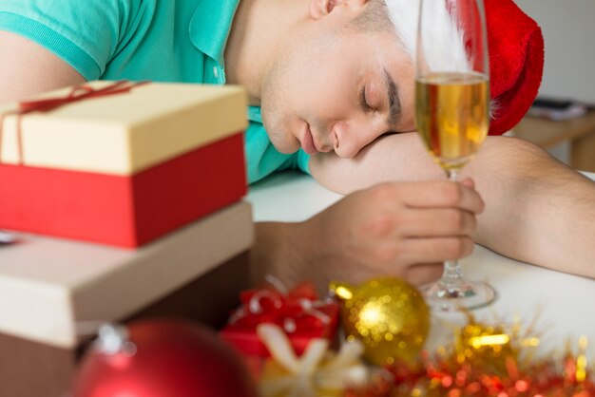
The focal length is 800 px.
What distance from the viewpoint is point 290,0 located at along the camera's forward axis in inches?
59.1

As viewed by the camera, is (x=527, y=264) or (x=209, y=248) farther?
(x=527, y=264)

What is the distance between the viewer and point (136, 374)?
46 centimetres

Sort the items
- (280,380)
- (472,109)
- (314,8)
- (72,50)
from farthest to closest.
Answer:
1. (314,8)
2. (72,50)
3. (472,109)
4. (280,380)

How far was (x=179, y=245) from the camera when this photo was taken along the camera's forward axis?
61 cm

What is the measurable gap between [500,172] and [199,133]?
0.58 m

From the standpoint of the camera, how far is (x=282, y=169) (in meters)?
1.50

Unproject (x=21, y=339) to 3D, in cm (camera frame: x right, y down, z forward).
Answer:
(-20, 10, 57)

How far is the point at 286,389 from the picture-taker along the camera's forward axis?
22.5 inches

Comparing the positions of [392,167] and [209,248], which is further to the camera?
[392,167]

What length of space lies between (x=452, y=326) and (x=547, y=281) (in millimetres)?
210

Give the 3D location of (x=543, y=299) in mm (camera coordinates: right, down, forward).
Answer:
(265, 109, 863)

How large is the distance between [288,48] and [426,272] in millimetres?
701

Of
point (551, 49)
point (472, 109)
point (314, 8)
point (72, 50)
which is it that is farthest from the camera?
point (551, 49)

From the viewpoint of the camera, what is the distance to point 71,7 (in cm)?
118

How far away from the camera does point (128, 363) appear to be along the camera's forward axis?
1.52 ft

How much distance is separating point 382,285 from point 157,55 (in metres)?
0.80

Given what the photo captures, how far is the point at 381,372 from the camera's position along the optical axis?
611 millimetres

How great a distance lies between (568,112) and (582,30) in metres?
0.35

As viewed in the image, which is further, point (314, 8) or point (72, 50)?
point (314, 8)

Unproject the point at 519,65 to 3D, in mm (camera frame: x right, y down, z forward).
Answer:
(354, -213, 1276)

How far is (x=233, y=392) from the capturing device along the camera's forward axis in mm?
480

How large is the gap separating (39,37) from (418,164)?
60cm
